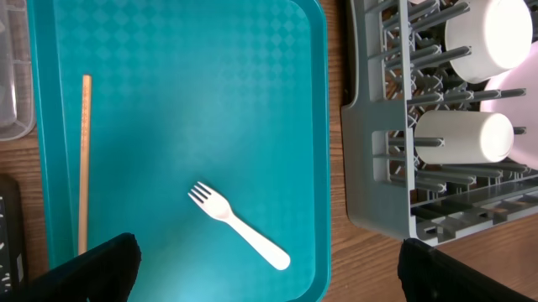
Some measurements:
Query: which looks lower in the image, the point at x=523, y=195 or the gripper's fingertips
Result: the gripper's fingertips
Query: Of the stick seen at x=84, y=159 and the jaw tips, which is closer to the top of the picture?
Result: the stick seen at x=84, y=159
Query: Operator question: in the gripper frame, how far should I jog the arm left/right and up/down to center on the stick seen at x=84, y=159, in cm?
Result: left 18.3 centimetres, down 5.2 centimetres
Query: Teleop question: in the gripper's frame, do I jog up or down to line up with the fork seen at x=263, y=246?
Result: down
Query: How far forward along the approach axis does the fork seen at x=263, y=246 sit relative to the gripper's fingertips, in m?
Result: 0.179 metres
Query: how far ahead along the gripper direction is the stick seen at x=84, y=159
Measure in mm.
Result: 165 millimetres
